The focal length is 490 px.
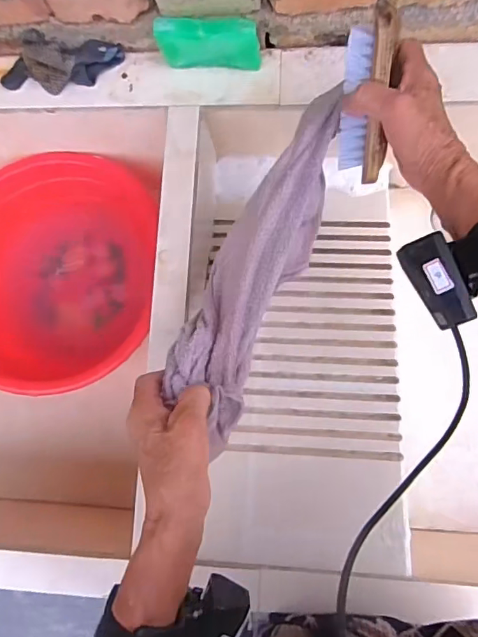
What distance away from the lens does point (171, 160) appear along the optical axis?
531 mm

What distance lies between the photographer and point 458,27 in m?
0.512

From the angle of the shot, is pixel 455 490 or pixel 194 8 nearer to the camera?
pixel 194 8

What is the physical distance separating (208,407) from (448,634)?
0.209m

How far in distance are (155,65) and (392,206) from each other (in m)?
0.327

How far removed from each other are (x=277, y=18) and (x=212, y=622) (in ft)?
1.822

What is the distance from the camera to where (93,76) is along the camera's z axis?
0.558m

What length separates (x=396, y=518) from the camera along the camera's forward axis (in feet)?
1.485

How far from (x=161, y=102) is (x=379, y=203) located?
0.290 m

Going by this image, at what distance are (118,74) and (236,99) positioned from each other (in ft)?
0.458

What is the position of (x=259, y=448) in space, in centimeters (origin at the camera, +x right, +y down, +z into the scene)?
(2.1, 13.2, 49.4)

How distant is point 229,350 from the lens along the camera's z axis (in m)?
0.376

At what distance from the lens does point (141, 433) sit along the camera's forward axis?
342 mm

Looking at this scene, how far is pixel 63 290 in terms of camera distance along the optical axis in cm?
68.1

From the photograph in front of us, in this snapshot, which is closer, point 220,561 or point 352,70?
point 352,70

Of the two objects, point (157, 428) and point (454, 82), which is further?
point (454, 82)

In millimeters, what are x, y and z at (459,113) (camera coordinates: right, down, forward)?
(245, -227, 543)

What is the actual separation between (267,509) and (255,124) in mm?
420

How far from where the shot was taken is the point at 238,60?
1.736 ft

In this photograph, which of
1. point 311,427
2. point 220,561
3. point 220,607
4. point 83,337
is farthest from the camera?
point 83,337

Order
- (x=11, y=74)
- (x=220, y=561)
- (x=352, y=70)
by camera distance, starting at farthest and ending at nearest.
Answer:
(x=11, y=74)
(x=220, y=561)
(x=352, y=70)

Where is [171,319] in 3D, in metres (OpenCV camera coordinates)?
(-0.068, 0.001, 0.497)

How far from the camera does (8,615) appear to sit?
3.971 feet
